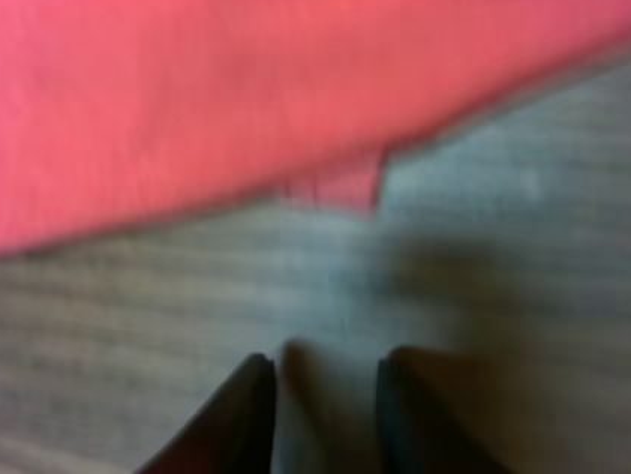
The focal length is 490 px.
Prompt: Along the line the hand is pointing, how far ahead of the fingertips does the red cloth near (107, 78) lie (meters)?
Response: around 0.05m

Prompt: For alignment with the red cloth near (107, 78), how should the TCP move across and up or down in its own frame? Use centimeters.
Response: 6cm left; 5cm up

